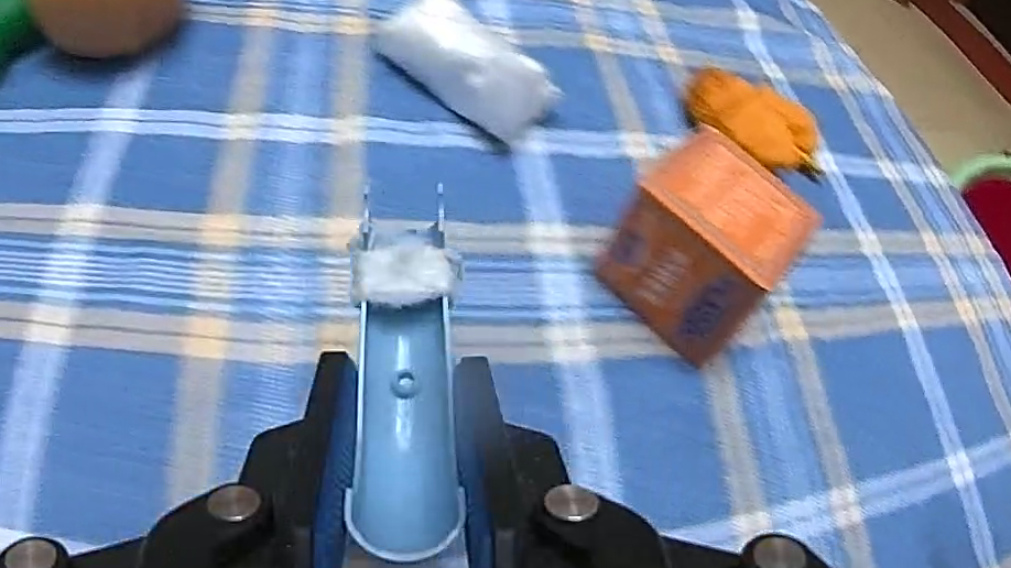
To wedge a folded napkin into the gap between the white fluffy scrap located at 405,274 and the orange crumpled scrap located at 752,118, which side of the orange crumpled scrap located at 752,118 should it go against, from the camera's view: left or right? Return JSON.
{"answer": "left"}
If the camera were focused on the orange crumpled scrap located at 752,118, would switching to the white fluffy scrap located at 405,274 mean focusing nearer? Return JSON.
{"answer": "yes"}
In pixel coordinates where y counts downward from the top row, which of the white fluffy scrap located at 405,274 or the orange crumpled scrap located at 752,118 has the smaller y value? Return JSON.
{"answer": "the orange crumpled scrap"}
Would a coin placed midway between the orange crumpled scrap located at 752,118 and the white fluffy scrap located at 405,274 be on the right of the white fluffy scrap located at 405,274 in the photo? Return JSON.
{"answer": "yes"}
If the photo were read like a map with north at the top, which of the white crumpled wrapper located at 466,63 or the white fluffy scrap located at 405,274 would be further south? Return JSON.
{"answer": "the white fluffy scrap"}
